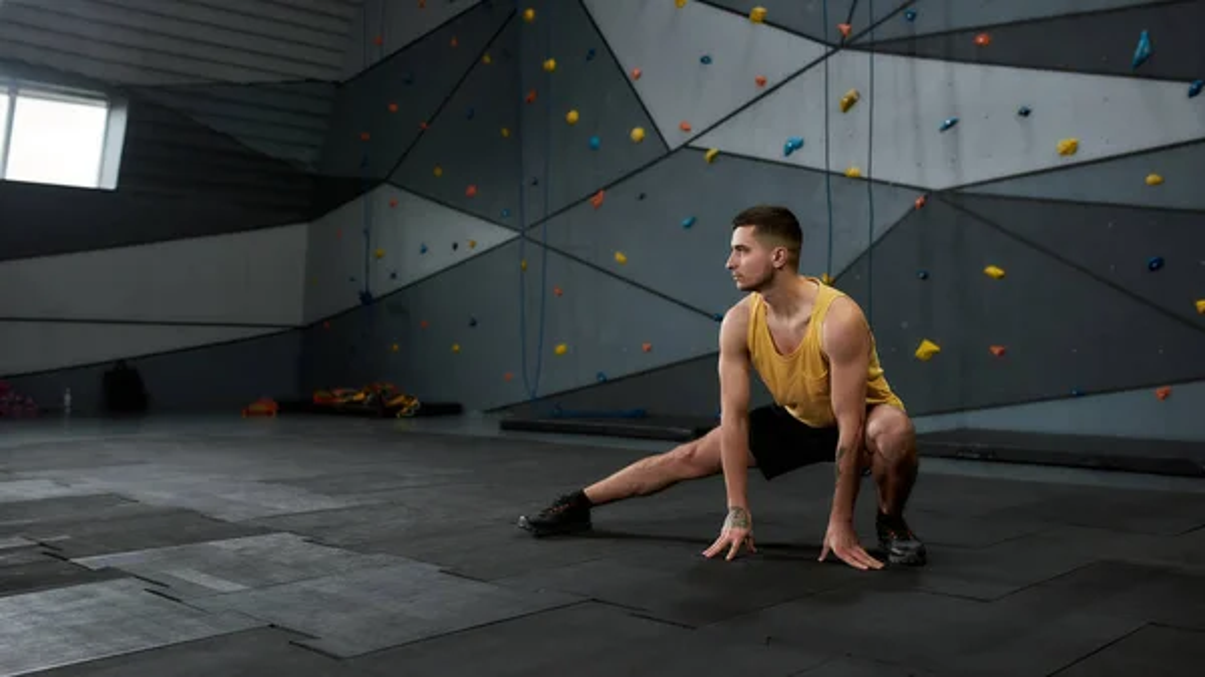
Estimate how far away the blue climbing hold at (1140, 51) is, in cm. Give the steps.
Edge pixels: (1148, 31), (1135, 68)
True size ≈ 20.7 cm
Size in the image = √((1148 - 1135)² + (68 - 31)²) = 39 px
Focal length ≈ 1080 px
Distance from the camera = focal length · true size / size in the image = 1080 · 20.7 / 39 = 573.2 cm
